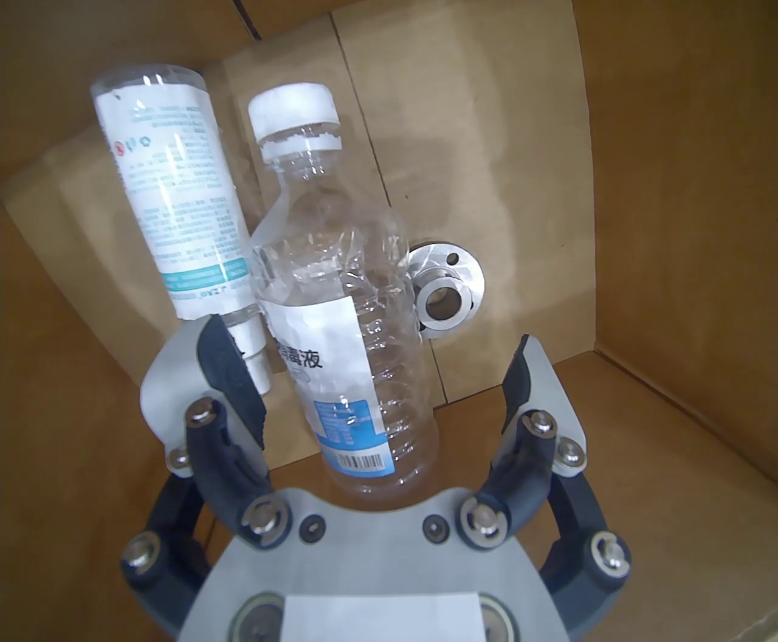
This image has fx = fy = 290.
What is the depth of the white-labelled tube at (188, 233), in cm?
12.6
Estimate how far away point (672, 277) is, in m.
0.117
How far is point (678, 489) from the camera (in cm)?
10.6
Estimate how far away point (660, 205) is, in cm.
11.3
